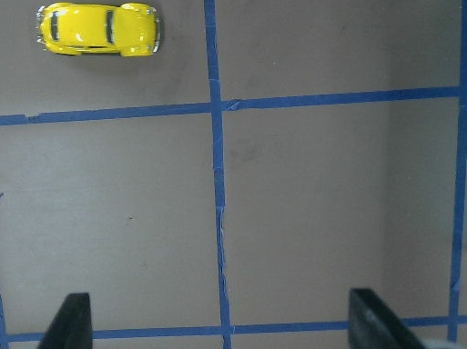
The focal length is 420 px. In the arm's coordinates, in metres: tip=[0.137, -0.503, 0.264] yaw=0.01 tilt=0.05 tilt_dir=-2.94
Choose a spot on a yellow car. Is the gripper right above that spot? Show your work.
Yellow car: at (71, 29)
Where the gripper would land: (211, 177)
Gap right in the image ≈ -0.126 m
Gap up in the image ≈ 0.143 m
Image right, in the arm's axes = (cos(yaw), sin(yaw)) = (cos(0.01), sin(0.01)) = (1.000, 0.010)
Image up, in the arm's axes = (-sin(yaw), cos(yaw)) = (-0.010, 1.000)
Move = gap right * image right + gap up * image up = -0.126 * (1.000, 0.010) + 0.143 * (-0.010, 1.000) = (-0.127, 0.142) m
Target = tip + move = (0.137, -0.503) + (-0.127, 0.142) = (0.010, -0.361) m
Distance to move = sqrt((-0.127)^2 + 0.142^2) = 0.191 m
Lined up (within 0.02 m)? 0.191 >= 0.02, so no
